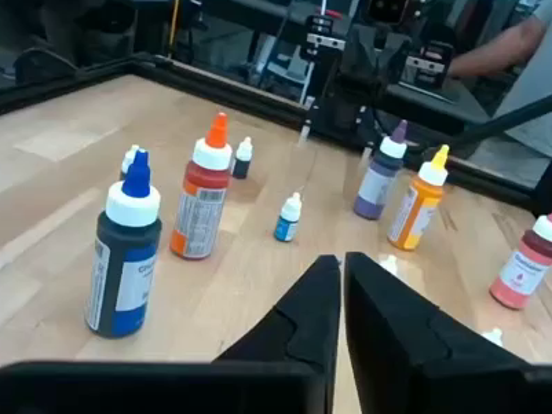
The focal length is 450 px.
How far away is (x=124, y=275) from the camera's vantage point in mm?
254

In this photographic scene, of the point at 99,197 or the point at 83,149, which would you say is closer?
the point at 99,197

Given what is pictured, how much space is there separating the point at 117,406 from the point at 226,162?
0.303m

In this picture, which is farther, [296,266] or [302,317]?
[296,266]

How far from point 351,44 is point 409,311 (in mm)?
496

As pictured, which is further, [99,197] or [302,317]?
[99,197]

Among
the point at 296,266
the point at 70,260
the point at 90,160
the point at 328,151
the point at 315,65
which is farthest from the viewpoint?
the point at 328,151

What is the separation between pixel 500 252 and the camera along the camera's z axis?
21.33 inches

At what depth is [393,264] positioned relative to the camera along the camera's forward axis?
1.467 feet

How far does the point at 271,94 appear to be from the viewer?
0.817 metres

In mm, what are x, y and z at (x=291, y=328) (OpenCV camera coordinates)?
(2, 18, 67)

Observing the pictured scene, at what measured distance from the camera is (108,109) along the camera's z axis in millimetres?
585

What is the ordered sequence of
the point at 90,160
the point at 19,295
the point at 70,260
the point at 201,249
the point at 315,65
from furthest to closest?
the point at 315,65 → the point at 90,160 → the point at 201,249 → the point at 70,260 → the point at 19,295

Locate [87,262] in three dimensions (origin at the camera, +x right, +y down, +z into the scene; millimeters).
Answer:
(-135, 40, 330)

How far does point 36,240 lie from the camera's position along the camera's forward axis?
33.6 centimetres

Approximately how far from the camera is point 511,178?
2.788ft

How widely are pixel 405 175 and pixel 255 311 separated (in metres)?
0.441

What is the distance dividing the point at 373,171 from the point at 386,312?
0.443 metres

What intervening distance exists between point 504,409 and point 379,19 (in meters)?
0.546

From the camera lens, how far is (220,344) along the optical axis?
29.7 centimetres

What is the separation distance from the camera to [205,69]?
33.44 inches

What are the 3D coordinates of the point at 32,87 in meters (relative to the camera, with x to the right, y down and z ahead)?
(-0.296, -0.146, 0.554)

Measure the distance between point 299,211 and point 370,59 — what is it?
20.8 centimetres
